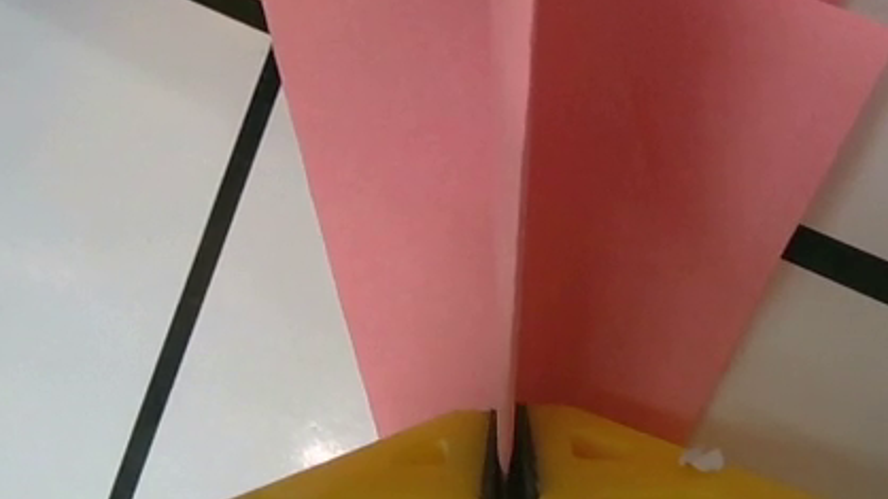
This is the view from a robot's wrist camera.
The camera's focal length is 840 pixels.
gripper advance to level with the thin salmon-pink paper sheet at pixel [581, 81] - 2 cm.
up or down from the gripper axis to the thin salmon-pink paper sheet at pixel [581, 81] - Up.
